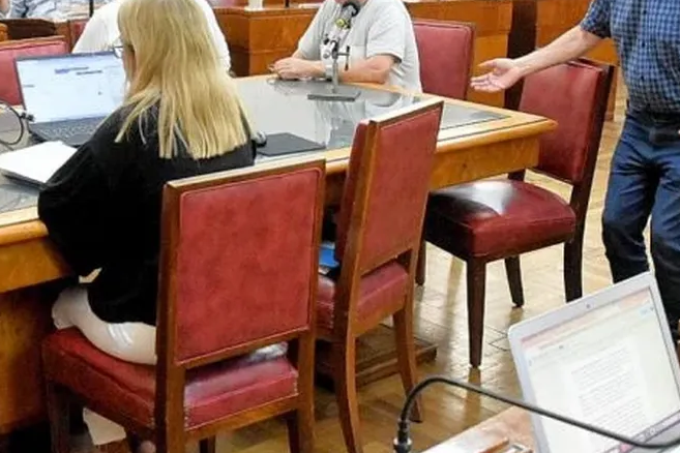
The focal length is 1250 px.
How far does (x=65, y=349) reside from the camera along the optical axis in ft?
8.90

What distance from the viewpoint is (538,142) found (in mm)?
3754

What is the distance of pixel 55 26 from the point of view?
16.7 ft

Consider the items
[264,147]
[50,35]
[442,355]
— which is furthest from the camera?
[50,35]

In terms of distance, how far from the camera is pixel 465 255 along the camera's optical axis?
12.1 ft

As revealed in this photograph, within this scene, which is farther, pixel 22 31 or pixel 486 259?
pixel 22 31

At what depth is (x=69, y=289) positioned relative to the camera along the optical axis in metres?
2.85

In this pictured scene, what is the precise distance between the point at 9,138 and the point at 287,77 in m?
1.16

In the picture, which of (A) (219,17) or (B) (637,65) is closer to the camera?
(B) (637,65)

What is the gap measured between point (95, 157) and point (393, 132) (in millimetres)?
727

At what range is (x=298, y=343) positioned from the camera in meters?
2.73

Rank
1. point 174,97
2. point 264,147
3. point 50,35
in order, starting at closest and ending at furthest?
point 174,97
point 264,147
point 50,35

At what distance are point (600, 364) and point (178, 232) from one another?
100 centimetres

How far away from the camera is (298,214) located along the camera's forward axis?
2564 mm

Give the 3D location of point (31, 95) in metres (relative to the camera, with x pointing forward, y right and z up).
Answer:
(3.36, -0.84, 0.35)

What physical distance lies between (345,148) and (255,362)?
76cm

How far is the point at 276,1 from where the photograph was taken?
271 inches

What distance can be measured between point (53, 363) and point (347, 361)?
68 centimetres

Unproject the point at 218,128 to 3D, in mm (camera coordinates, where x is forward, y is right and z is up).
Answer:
(2613, -255, 206)

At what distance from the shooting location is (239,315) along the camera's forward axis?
2.55 meters

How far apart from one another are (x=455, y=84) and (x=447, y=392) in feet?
4.41

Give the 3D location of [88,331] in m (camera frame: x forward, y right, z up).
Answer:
(2.69, -0.54, -0.22)

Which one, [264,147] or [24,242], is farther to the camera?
[264,147]
